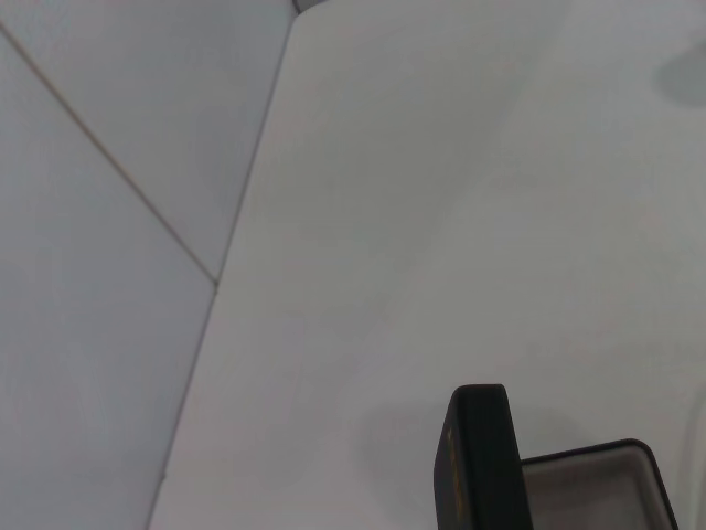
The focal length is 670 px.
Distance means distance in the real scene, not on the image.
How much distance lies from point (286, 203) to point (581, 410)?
0.909ft

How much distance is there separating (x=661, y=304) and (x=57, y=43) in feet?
1.15

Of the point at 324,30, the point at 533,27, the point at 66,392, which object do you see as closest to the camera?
the point at 66,392

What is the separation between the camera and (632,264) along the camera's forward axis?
14.34 inches

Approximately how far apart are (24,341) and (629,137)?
1.181 ft

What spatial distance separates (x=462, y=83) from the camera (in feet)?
1.74

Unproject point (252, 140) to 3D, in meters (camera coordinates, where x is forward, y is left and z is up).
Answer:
(0.565, 0.079, 0.107)

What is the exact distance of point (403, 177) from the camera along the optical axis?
1.596ft

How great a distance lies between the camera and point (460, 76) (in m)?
0.54

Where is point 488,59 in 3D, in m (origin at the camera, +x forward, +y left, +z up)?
(0.538, -0.113, 0.166)

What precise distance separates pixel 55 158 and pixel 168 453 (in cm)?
18.6

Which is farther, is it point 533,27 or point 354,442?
point 533,27

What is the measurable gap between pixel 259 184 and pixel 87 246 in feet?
0.67

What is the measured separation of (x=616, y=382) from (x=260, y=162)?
34.6cm

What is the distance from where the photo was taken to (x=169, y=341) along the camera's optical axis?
0.42 m

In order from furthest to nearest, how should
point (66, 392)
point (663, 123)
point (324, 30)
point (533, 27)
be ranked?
point (324, 30), point (533, 27), point (663, 123), point (66, 392)

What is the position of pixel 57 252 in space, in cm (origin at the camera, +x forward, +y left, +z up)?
(34.8, 14.8, 0.8)

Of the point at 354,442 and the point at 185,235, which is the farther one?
the point at 185,235

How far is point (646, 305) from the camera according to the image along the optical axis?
34.7 cm

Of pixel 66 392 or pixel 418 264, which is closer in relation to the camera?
pixel 66 392

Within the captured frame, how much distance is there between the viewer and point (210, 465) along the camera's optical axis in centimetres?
40.6

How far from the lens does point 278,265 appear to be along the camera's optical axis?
47.9 centimetres

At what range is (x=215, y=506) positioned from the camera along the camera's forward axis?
1.276 ft
